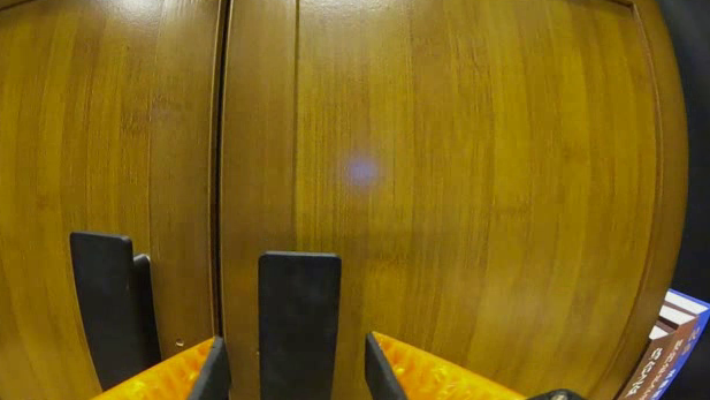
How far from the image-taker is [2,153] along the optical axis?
0.15 metres

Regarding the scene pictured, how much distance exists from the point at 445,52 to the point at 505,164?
70 mm

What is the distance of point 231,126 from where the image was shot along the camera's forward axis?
16.5 cm

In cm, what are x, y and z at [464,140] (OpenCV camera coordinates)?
(5.5, -3.2, 17.4)

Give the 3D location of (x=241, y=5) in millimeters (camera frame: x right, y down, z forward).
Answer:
(-54, -111, 155)

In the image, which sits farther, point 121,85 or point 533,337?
point 533,337

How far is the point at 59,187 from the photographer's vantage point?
16.1 centimetres

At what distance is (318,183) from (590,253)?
0.17m

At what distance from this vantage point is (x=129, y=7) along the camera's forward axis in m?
0.15

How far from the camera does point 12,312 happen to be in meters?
0.17

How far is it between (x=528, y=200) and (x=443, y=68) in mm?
88

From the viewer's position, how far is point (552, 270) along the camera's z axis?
186 mm

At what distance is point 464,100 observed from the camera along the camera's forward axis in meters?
0.17

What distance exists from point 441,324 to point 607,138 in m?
0.15

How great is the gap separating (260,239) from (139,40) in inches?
5.36

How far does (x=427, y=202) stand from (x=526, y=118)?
73 millimetres

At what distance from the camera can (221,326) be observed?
0.589 ft

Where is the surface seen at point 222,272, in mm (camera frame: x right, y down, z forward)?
(-65, 43, 173)

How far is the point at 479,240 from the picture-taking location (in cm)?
18.1
